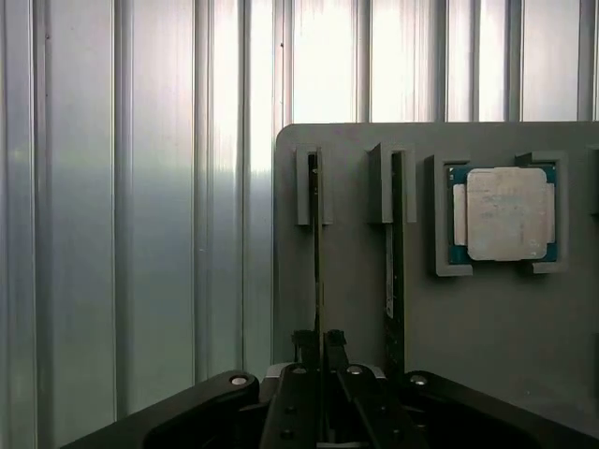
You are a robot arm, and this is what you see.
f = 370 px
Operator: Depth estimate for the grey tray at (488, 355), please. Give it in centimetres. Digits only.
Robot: 18.5
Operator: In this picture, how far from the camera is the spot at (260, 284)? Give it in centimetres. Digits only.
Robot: 18.6
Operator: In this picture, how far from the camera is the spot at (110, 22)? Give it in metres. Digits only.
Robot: 0.183
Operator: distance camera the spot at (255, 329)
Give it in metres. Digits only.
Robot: 0.186
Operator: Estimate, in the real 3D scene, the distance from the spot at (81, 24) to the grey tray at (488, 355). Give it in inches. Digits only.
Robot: 10.4
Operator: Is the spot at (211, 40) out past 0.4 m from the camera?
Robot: No
